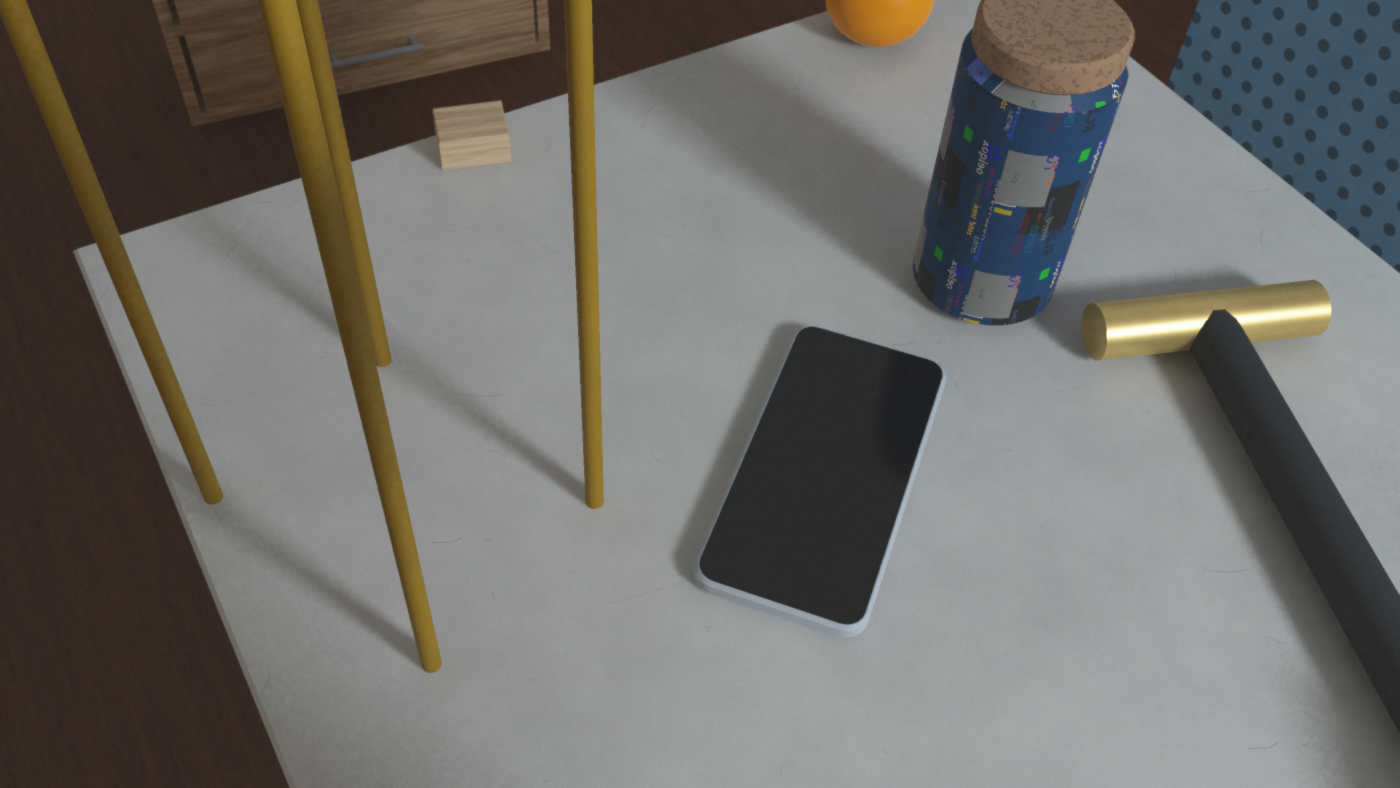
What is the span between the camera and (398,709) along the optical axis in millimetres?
495

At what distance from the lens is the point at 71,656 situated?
140.6cm

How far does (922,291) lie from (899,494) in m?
0.122

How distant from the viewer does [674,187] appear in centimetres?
68.6

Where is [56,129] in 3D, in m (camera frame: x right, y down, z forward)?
(-0.193, -0.079, 0.400)

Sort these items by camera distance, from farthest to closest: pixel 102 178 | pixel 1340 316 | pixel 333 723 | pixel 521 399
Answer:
1. pixel 102 178
2. pixel 1340 316
3. pixel 521 399
4. pixel 333 723

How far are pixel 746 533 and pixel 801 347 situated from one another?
10.6 centimetres

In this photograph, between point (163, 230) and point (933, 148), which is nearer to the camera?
point (163, 230)

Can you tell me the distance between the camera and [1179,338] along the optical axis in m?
0.609

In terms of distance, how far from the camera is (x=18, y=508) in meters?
1.522

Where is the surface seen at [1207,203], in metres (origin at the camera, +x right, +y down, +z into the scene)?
(0.264, -0.099, 0.695)

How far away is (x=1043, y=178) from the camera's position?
55.5 cm

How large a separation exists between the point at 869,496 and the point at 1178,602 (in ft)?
0.427

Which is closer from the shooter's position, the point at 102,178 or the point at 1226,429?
the point at 1226,429

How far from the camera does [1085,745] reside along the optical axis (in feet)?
1.631

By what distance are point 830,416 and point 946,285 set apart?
0.090 m

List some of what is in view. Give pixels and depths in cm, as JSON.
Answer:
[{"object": "hammer", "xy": [1271, 439], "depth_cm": 56.5}, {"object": "block", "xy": [472, 135], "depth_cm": 67.7}]

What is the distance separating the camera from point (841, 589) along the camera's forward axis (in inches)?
20.73
